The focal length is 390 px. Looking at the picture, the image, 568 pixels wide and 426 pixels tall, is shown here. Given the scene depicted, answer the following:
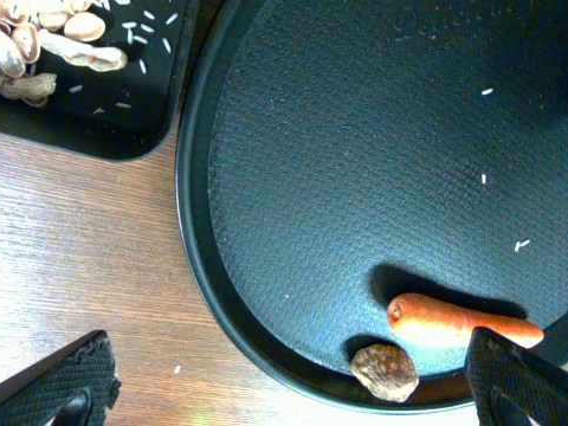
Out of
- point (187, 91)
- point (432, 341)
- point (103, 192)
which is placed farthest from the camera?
point (432, 341)

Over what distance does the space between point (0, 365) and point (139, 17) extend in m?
0.23

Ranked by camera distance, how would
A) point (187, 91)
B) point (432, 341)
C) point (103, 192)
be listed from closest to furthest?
point (187, 91) < point (103, 192) < point (432, 341)

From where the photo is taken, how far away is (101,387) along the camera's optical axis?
9.1 cm

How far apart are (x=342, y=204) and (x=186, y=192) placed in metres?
0.10

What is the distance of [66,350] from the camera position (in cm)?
8.1

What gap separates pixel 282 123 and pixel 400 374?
0.20 meters

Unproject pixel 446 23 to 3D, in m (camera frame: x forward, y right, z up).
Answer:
(0.212, 0.091, 0.106)

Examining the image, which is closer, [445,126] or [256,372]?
[445,126]

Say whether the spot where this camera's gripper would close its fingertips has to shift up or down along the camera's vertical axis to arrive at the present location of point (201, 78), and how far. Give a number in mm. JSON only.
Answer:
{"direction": "up", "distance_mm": 101}

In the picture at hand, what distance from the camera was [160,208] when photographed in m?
0.23

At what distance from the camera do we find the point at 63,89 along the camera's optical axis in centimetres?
19.7

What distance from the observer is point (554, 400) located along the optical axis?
6.4 centimetres

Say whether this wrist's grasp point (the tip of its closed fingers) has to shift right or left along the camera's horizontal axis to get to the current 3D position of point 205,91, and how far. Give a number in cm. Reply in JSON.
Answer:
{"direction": "left", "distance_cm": 4.2}

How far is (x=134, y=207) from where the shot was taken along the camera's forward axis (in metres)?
0.23

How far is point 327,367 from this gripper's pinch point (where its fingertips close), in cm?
20.7

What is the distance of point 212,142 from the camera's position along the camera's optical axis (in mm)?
217

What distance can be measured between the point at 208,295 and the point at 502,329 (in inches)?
8.40

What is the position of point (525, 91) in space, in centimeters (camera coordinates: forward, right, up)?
(23.2, 15.0, 7.5)

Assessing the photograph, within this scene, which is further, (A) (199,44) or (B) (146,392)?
(B) (146,392)

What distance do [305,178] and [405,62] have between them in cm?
8.7

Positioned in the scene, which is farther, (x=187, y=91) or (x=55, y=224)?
(x=55, y=224)

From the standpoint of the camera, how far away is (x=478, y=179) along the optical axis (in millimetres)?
249

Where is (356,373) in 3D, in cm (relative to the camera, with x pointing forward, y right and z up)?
(28.4, 5.4, -11.9)

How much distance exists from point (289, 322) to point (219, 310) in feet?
0.18

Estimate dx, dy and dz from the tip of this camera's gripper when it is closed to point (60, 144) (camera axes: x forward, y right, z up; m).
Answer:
(0.083, -0.104, 0.065)

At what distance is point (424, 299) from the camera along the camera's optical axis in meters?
0.27
